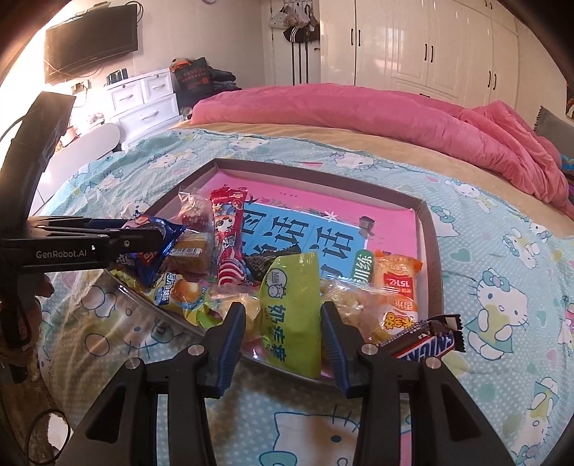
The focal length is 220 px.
Question: Less than 1.4 inches between the lens and the surface at (208,395)? (yes/no)
Answer: no

Question: Need depth of the surface at (300,233) from the camera. [inches] Leave out the unit.
Answer: 9.0

Question: How far away does the surface at (312,115) sit from the point where this was shot in inches? Leave out the unit.
Answer: 19.6

Question: How far away from the viewer does the surface at (178,160) sit in inches? Leave out the unit.
Answer: 15.1

